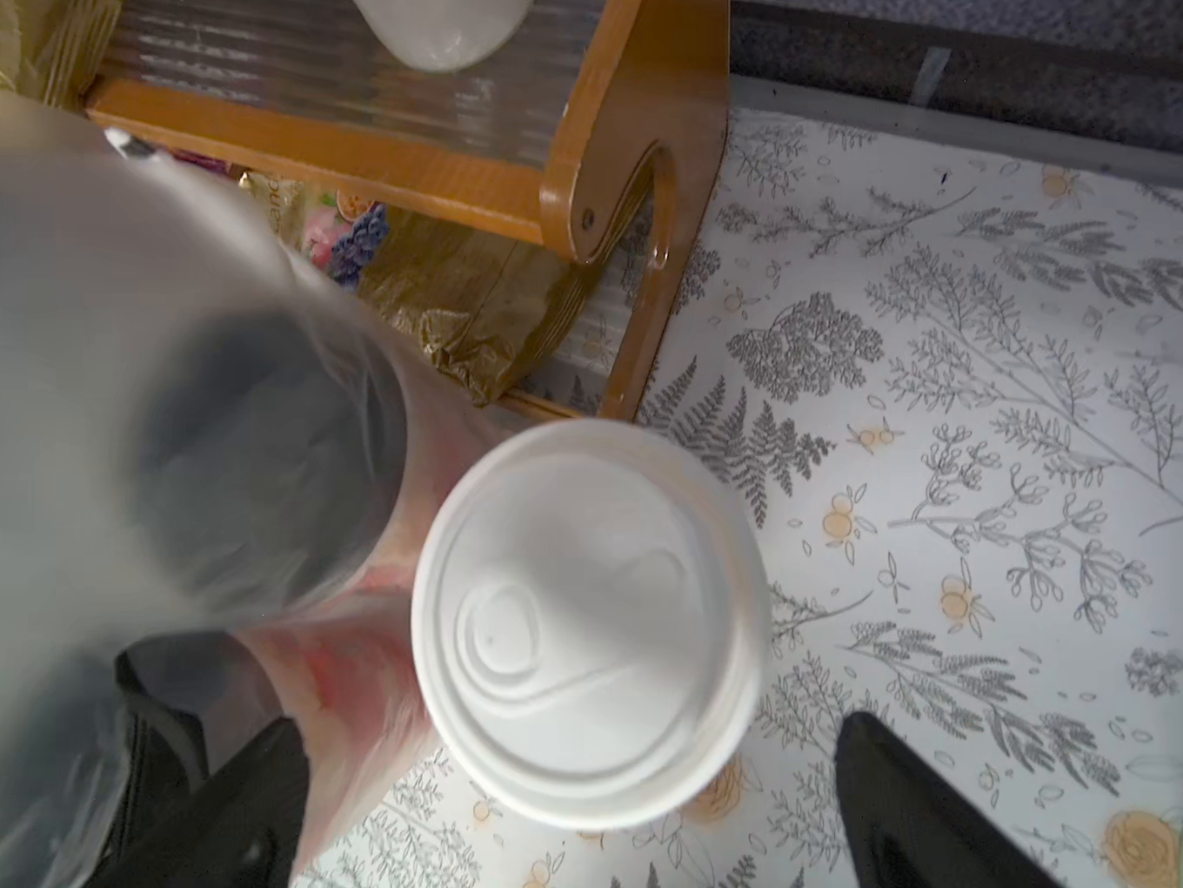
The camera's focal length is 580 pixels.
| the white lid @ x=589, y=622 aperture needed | 86 millimeters |
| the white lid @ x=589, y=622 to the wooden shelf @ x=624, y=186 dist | 142 millimeters |
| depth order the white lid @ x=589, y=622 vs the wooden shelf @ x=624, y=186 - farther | the wooden shelf |
